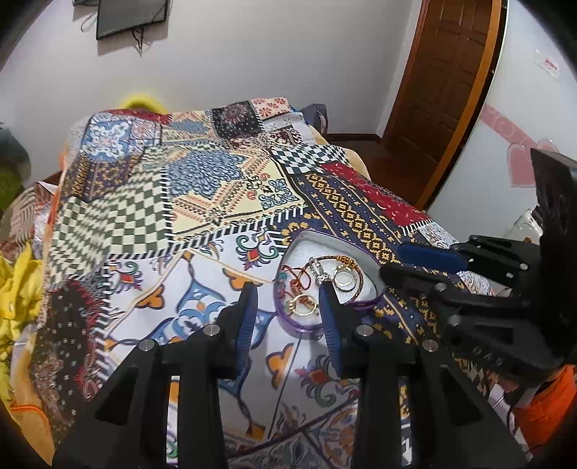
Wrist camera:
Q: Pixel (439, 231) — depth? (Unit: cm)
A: 29.9
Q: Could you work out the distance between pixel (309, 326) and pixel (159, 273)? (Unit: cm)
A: 15.5
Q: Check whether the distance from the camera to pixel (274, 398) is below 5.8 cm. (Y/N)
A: N
